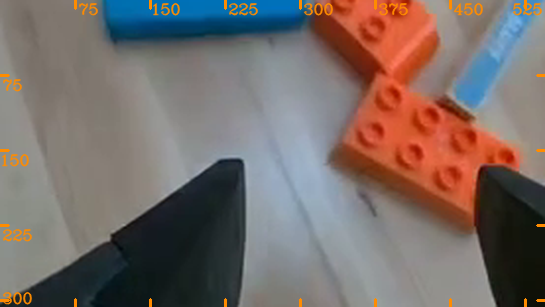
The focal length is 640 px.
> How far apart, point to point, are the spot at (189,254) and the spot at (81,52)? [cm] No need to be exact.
18
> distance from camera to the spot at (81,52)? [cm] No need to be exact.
24
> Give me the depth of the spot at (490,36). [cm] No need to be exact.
24
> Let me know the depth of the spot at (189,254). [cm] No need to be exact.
7
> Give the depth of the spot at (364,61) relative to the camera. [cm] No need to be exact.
24
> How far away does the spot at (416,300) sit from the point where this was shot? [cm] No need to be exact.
24
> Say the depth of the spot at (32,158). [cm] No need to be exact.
23
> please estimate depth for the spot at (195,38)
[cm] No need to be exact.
25
